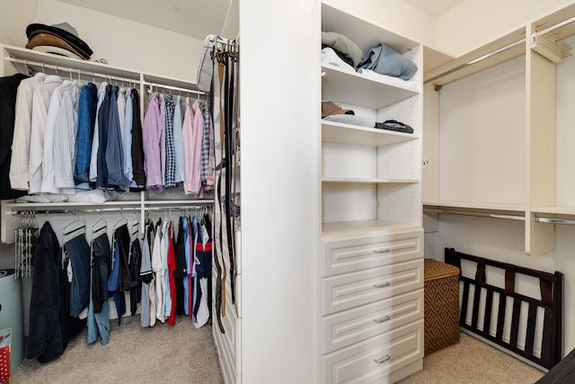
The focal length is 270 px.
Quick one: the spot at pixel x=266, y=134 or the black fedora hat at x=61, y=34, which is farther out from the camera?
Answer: The black fedora hat at x=61, y=34, I'd say.
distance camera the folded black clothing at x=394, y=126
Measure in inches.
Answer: Around 56 inches.
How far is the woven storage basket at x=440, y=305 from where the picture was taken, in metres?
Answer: It's roughly 1.61 metres from the lens.
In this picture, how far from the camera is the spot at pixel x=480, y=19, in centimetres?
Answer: About 174 centimetres.
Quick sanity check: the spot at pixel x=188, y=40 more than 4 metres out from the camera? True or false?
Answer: False.
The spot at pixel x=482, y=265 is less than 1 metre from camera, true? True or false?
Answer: False.
